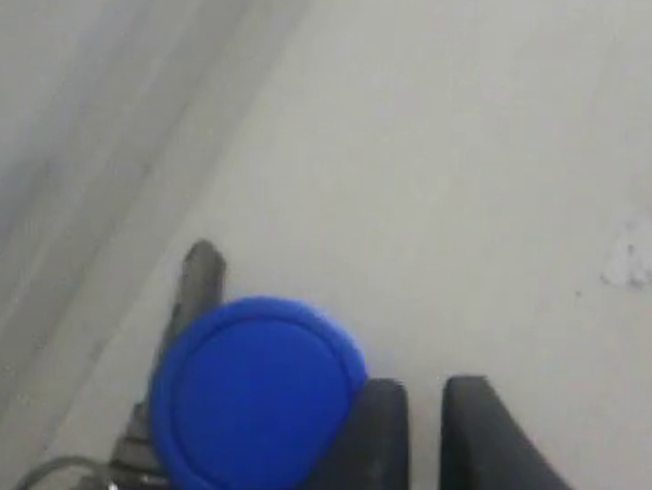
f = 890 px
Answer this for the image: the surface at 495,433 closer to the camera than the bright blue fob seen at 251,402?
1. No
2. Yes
2
